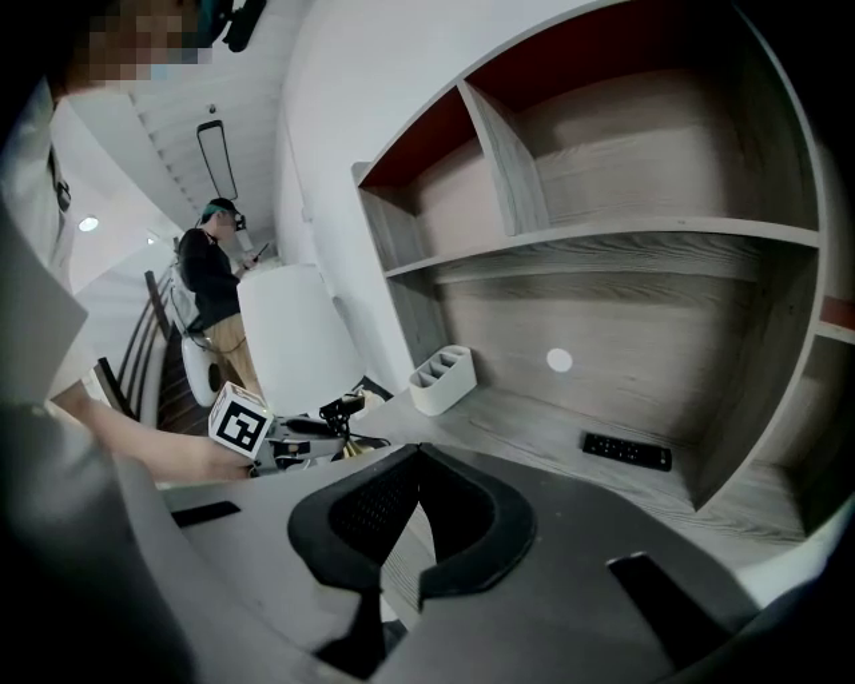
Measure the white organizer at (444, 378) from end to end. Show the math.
Actual span ≈ 18.4 cm
Opposite edges: (415, 403), (471, 356)
Apparent span = √((471 − 415)² + (403 − 356)²) = 73 px
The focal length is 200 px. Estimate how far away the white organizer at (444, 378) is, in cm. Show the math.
Distance = focal length × actual span ÷ apparent span = 200 × 18.4 ÷ 73 = 50.4 cm
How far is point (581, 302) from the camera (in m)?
0.27
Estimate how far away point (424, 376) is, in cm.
51.9
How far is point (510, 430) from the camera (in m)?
0.37
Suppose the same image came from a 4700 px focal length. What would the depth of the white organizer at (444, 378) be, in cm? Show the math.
Distance = focal length × actual span ÷ apparent span = 4700 × 18.4 ÷ 73 = 1184.7 cm
